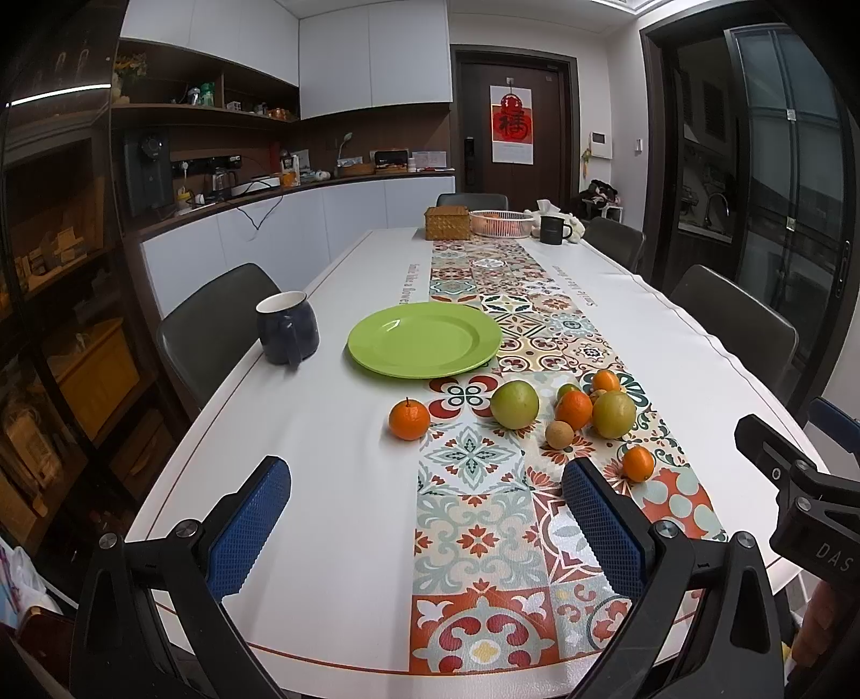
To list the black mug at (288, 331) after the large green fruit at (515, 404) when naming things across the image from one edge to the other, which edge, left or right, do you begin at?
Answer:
Right
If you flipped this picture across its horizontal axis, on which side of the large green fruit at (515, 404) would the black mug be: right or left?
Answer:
Left
